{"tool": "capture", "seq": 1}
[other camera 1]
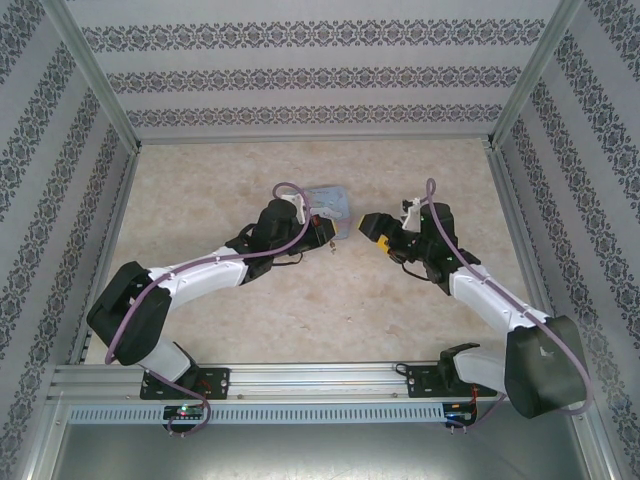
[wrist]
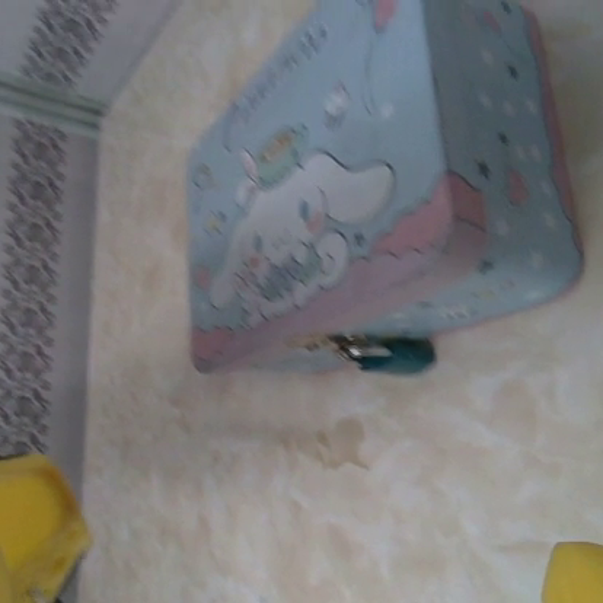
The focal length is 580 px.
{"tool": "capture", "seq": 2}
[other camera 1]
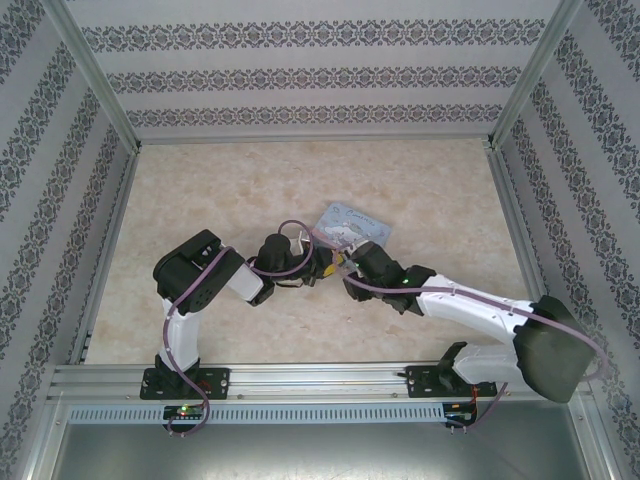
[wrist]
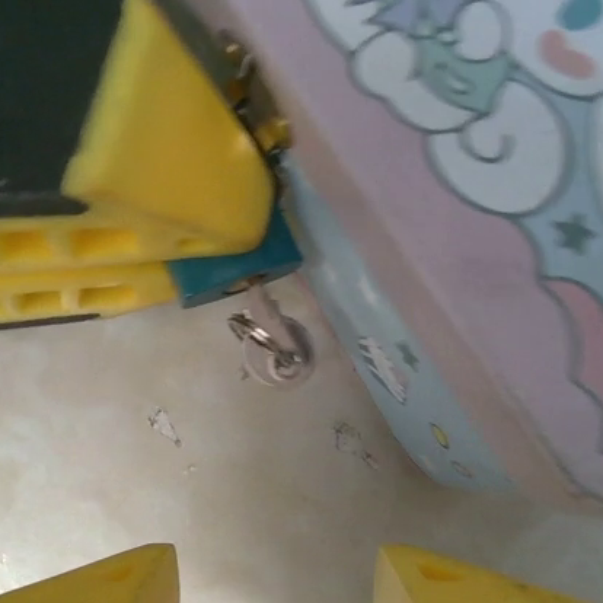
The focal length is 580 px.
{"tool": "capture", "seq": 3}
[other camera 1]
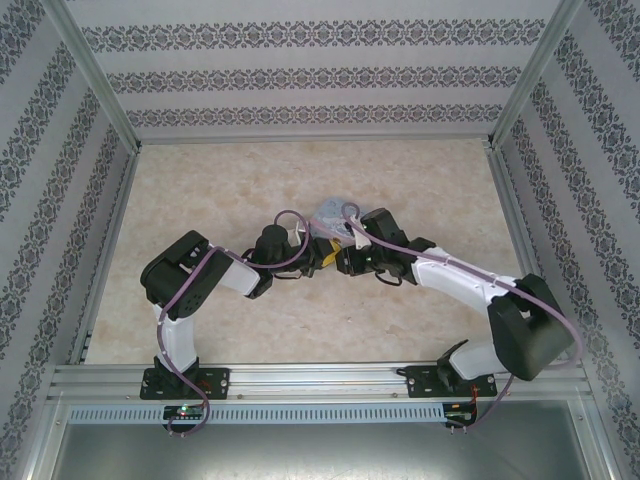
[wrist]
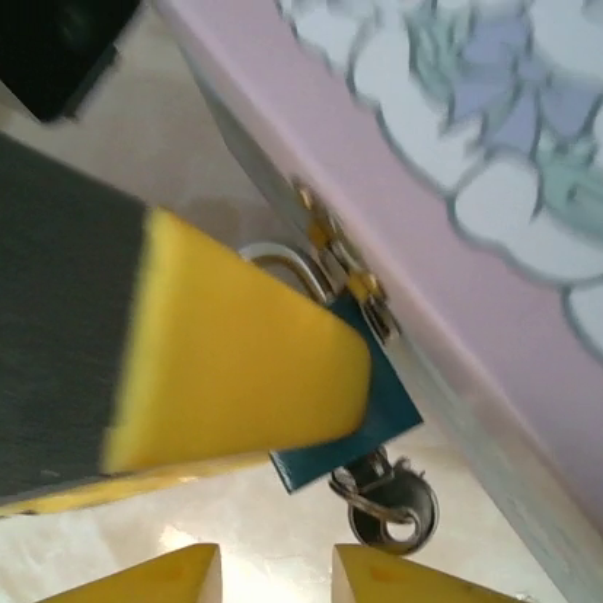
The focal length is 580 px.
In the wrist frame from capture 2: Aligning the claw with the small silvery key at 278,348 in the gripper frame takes 0.1cm to the right and 0.4cm up.
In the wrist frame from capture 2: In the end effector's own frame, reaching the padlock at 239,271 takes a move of 0.7cm to the left, 4.1cm up and 3.0cm forward.
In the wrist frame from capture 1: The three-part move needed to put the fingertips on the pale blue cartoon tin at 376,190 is 3.4cm to the right, 3.9cm up and 12.6cm forward.
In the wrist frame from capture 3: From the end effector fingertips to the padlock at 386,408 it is 3.2cm.
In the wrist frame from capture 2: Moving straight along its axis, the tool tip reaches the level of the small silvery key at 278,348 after 7.8cm.
